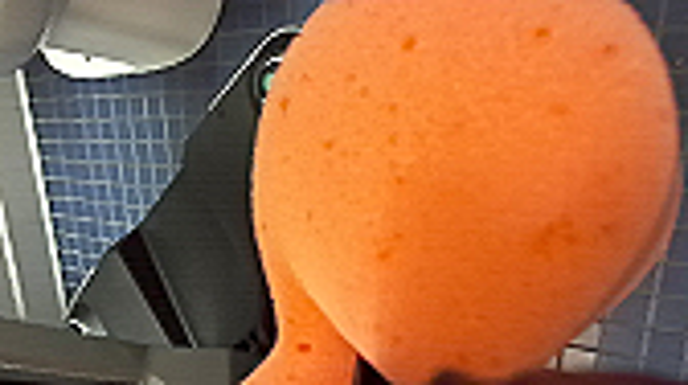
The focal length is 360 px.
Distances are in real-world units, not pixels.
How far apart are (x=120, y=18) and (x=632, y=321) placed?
915 mm

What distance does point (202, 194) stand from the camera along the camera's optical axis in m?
0.440

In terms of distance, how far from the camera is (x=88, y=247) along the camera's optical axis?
984 millimetres

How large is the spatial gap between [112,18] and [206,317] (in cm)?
48.9

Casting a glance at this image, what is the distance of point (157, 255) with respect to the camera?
518 mm

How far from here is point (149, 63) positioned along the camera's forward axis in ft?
2.314

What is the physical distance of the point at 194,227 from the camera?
47.9cm

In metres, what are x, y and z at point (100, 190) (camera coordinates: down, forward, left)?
(-0.014, 0.916, 0.602)

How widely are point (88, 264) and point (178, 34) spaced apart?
2.359 feet

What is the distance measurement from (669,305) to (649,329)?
46 millimetres

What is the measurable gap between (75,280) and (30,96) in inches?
20.48

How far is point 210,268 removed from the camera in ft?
1.585

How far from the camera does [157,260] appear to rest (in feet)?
1.704

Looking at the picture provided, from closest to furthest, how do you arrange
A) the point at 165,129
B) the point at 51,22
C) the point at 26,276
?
1. the point at 51,22
2. the point at 165,129
3. the point at 26,276

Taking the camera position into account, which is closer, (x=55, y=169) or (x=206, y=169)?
(x=206, y=169)

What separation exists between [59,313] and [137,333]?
786mm

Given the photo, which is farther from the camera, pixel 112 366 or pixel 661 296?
pixel 661 296

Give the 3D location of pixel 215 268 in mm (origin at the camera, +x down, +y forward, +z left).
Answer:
(98, 480, 160)

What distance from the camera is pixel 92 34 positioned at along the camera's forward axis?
0.571 metres

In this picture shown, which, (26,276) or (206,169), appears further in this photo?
(26,276)

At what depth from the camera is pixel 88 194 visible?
94.0cm

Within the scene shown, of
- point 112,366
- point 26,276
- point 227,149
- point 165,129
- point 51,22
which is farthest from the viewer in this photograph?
point 26,276

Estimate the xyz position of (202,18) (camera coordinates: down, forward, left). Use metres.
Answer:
(-0.327, 0.657, 0.243)
